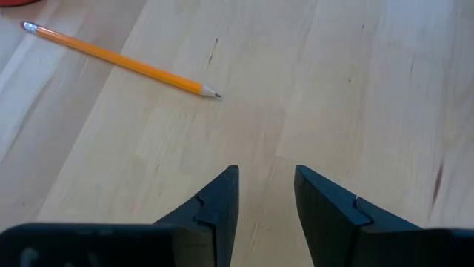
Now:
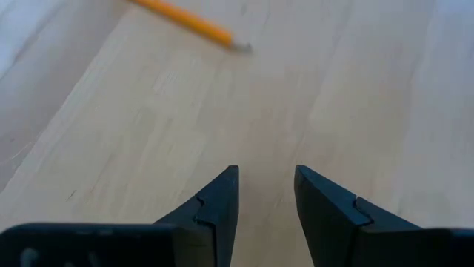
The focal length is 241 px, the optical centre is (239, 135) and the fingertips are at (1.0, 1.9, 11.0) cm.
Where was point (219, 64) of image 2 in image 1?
[193, 112]
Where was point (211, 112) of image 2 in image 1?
[191, 156]
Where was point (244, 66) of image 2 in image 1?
[216, 110]
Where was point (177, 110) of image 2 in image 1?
[162, 158]
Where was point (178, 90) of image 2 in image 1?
[161, 139]
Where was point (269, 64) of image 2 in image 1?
[237, 108]
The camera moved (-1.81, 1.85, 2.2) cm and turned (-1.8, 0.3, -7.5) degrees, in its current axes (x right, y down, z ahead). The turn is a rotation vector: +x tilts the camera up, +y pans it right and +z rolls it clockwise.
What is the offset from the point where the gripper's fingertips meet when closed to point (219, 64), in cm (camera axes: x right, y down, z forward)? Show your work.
Match in image 1: (193, 112)
Lens distortion: small
Without the rotation = (193, 112) rotated by (1.8, -0.3, 7.5) degrees = (195, 98)
Disparity in y = 98 - 64 = 34 px
Pixels from centre = 98 - 135 = -37 px
Depth = (focal length · move down - pixels from centre · move ahead) / disparity = (241 · 1.85 - (-37) · 2.2) / 34 = (445.85 - (-81.4)) / 34 = 527.25 / 34 = 15.5 cm
Right of the camera = (x - centre x) · depth / focal length = (219 - 239) · 15.5 / 241 = -1.3 cm
Down from the camera = (y - centre y) · depth / focal length = (64 - 135) · 15.5 / 241 = -4.6 cm
From the fingertips = (right, down, depth) - fingertips = (-1.3, -4.6, 15.5) - (1.0, 1.9, 11.0) = (-2.3, -6.5, 4.5) cm
Between the fingers? no
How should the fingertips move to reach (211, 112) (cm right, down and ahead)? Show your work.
Match in image 1: (191, 156)
Lens distortion: small
Without the rotation = (191, 156) rotated by (1.8, -0.3, 7.5) degrees = (188, 142)
Disparity in y = 142 - 112 = 30 px
Pixels from centre = 142 - 135 = 7 px
Depth = (focal length · move down - pixels from centre · move ahead) / disparity = (241 · 1.85 - 7 · 2.2) / 30 = (445.85 - 15.4) / 30 = 430.45 / 30 = 14.3 cm
Right of the camera = (x - centre x) · depth / focal length = (211 - 239) · 14.3 / 241 = -1.7 cm
Down from the camera = (y - centre y) · depth / focal length = (112 - 135) · 14.3 / 241 = -1.4 cm
From the fingertips = (right, down, depth) - fingertips = (-1.7, -1.4, 14.3) - (1.0, 1.9, 11.0) = (-2.7, -3.3, 3.3) cm
Between the fingers? no
